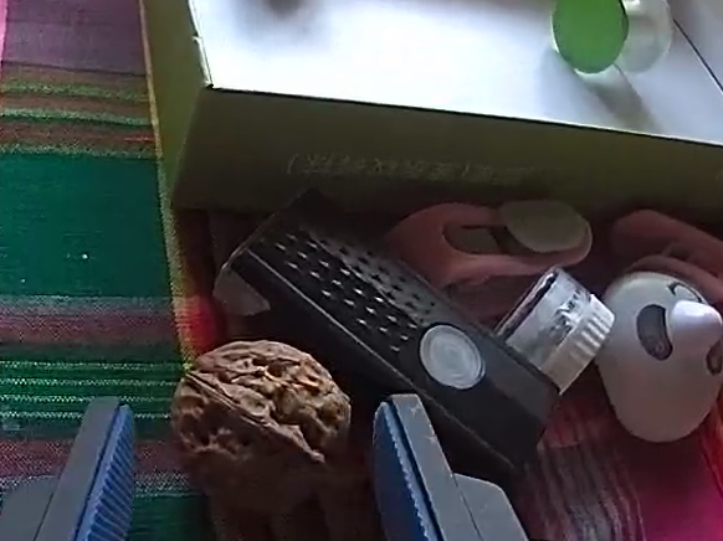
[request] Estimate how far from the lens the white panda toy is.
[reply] Roughly 6.1 inches
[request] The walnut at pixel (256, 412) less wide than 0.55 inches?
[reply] No
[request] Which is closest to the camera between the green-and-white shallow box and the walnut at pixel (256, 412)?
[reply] The walnut
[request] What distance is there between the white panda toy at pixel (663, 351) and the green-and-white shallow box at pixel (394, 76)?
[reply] Roughly 4.2 inches
